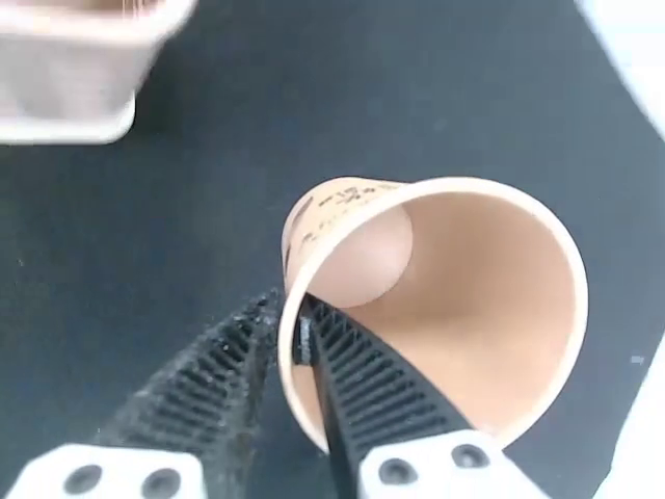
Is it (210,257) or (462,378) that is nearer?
(462,378)

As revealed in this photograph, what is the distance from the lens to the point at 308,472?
0.299 meters

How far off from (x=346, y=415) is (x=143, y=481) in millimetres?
37

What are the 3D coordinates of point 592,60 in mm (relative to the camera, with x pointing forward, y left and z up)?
(371, -209, 143)

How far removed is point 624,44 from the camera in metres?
0.385

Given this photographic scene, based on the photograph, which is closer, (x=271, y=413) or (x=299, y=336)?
(x=299, y=336)

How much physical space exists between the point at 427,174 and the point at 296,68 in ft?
0.360

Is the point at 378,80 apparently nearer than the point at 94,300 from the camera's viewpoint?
No

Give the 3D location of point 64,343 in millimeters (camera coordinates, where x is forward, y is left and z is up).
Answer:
(237, 131, -50)

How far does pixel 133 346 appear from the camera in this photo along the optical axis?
25.0 centimetres

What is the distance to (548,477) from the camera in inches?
15.34

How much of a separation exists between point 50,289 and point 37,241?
0.079 feet

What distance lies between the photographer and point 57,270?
9.17 inches

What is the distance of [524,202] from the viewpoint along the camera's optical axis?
5.05 inches

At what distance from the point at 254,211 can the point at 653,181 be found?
0.356 meters

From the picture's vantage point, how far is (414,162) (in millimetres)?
312

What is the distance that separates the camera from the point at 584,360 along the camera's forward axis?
395 millimetres
